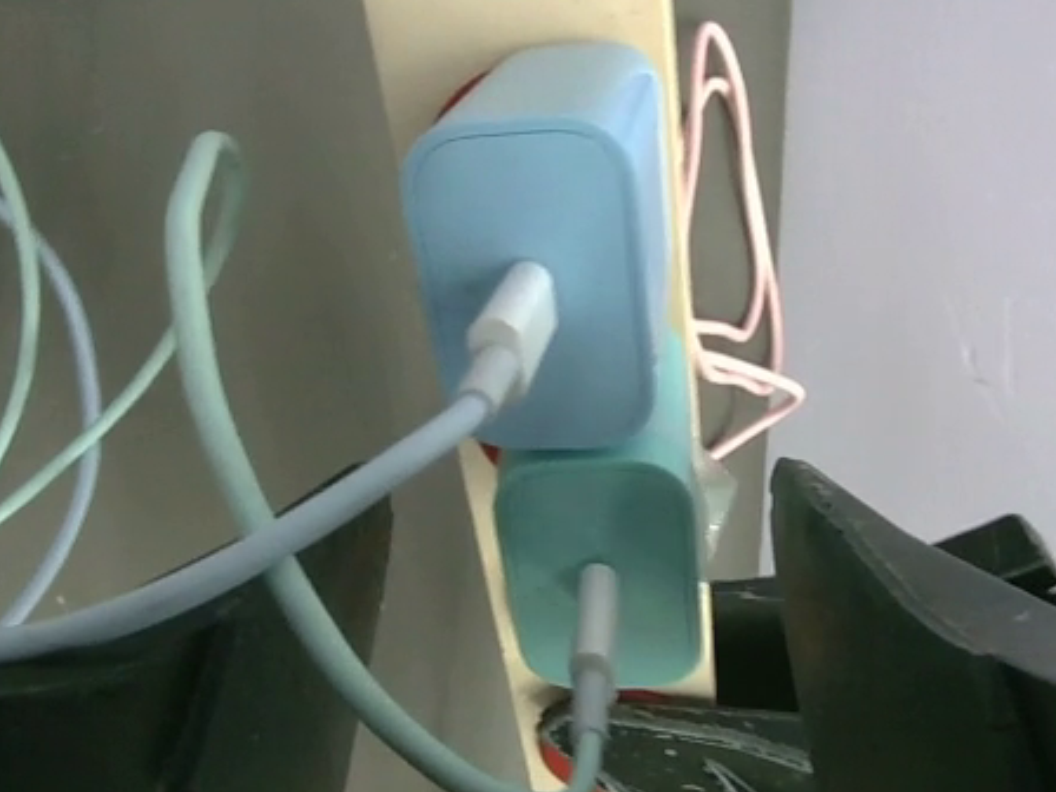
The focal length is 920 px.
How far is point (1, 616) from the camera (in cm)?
20.9
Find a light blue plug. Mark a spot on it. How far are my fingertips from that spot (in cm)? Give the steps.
Where the fingertips would meet: at (576, 481), depth ≈ 14.9 cm
Light blue plug: at (540, 170), depth ≈ 10.8 cm
Forward = object depth − fingertip depth = 10.8 − 14.9 = -4.1 cm
Right of the fingertips ≈ -0.4 cm
Down from the fingertips ≈ -4.2 cm
Distance = √(forward² + right² + down²) = √((-4.1)² + (-0.4)² + (-4.2)²) = 5.9 cm
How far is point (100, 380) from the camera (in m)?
0.227
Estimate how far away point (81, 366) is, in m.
0.223
